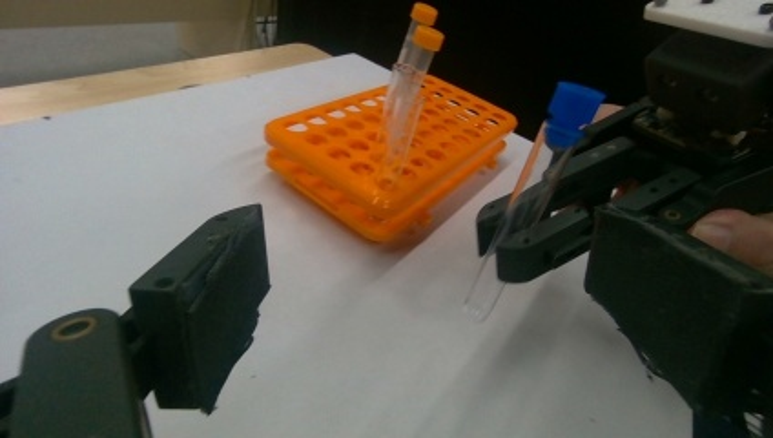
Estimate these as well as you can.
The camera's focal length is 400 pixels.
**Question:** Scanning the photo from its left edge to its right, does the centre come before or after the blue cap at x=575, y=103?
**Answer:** before

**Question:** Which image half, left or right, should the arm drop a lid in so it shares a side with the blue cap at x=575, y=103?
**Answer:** right

